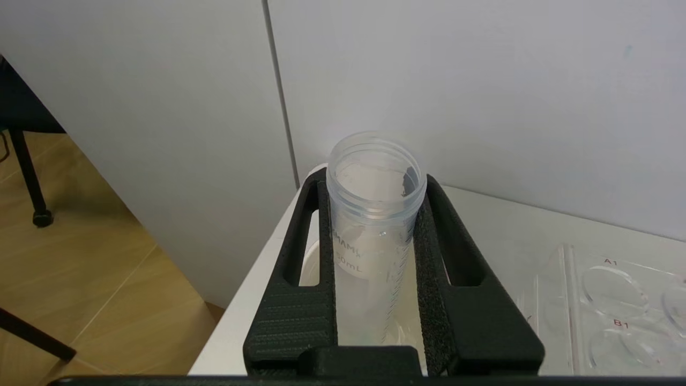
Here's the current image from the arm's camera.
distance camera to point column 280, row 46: 29 cm
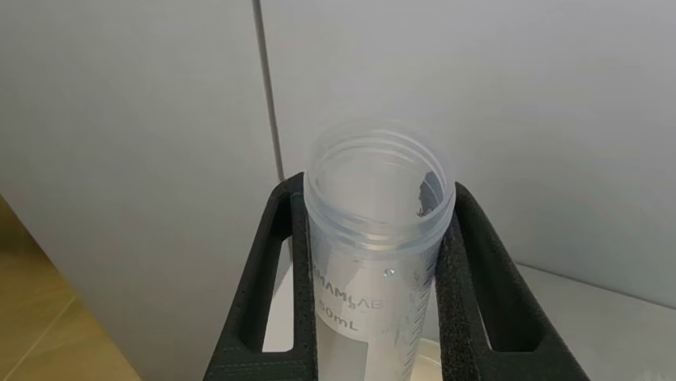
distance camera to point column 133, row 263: 68 cm
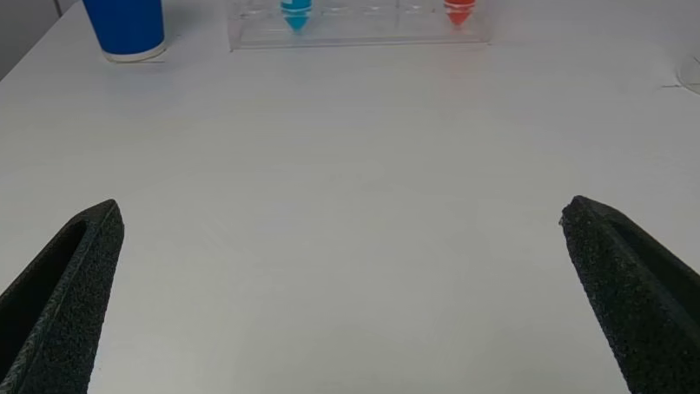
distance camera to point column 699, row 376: 8 cm
